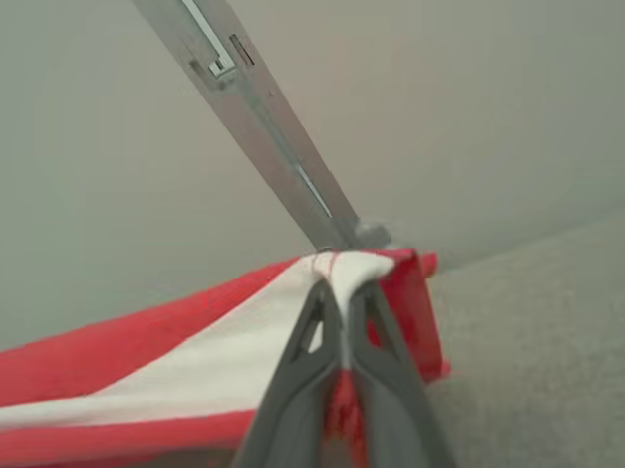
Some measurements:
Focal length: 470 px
From where the picture was taken, the surface at <35, 144> is about 53.6 centimetres away.
From where the picture was taken, the surface at <621, 424> is about 15.4 centimetres away.
From where the picture was taken, the surface at <225, 246> is about 59.7 centimetres away.
From where the picture was taken, the surface at <565, 5> is about 39.2 centimetres away.
From where the picture was taken, the surface at <150, 116> is about 49.9 centimetres away.
From where the picture was taken, the surface at <572, 58> is about 41.6 centimetres away.
The depth of the surface at <491, 242> is 54.7 centimetres.
